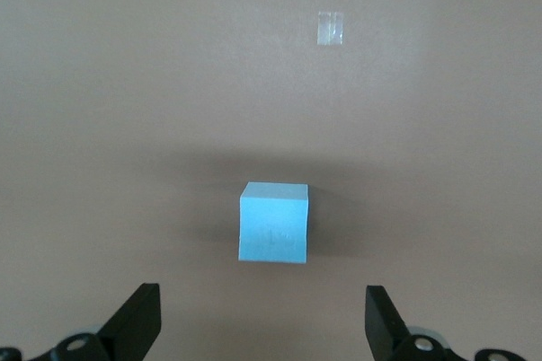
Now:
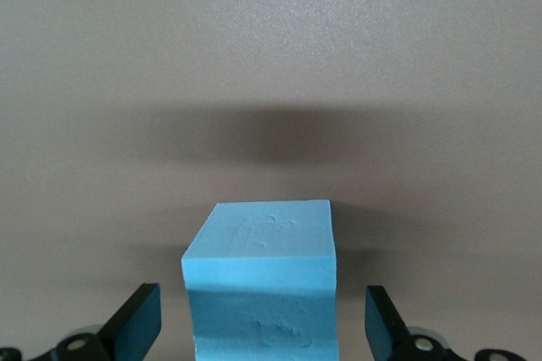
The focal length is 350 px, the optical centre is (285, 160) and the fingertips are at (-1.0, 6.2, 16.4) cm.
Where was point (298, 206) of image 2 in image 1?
[291, 185]
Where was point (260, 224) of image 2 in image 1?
[273, 189]
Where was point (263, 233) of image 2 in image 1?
[275, 192]
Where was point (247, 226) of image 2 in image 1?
[267, 190]
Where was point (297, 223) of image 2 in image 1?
[291, 190]
